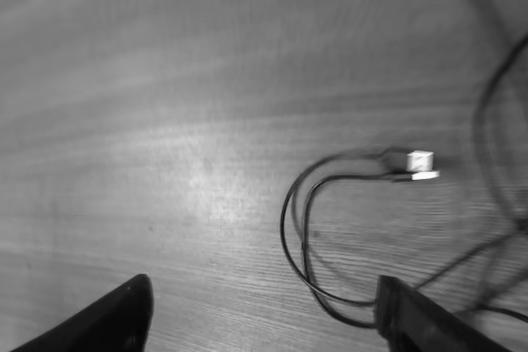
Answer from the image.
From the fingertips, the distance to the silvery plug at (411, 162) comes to 6.5 in.
